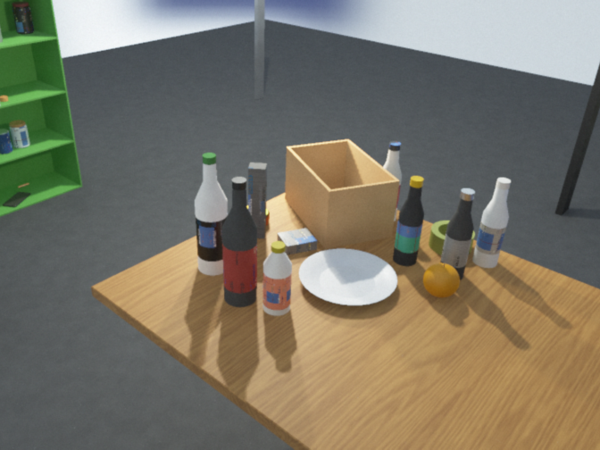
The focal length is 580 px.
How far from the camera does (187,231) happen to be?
2.834 metres

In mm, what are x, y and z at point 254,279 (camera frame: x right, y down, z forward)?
(-103, 123, 1302)

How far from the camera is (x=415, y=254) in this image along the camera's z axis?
4.867 feet

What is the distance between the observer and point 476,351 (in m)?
1.230

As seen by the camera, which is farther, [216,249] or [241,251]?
[216,249]

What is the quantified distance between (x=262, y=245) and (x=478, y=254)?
0.551 meters

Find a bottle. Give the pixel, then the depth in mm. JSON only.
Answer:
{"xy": [210, 219], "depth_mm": 1342}

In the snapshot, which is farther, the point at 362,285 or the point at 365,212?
the point at 365,212

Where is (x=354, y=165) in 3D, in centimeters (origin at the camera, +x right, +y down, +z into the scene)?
(16.2, -17.6, 174.1)

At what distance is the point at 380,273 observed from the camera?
144.0cm

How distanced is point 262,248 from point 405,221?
1.238 ft

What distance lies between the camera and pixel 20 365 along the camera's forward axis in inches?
78.85

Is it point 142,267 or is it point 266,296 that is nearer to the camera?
point 266,296

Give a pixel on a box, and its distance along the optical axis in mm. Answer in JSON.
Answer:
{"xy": [258, 195], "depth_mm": 1513}

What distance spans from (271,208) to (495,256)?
633 mm

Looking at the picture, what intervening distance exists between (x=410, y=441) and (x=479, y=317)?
40.9cm

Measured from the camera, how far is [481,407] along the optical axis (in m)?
1.096

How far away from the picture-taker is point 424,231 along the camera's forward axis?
164.9cm

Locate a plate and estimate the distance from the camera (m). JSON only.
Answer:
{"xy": [347, 277], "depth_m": 1.433}

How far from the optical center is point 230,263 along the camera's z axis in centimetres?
126.4
